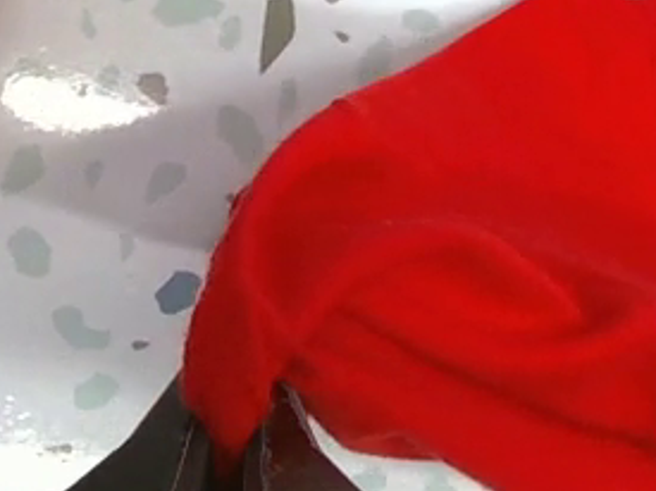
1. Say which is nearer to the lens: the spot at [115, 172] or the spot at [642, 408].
The spot at [115, 172].
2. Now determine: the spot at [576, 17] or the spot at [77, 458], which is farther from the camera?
The spot at [576, 17].
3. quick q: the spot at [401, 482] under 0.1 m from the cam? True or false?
False.
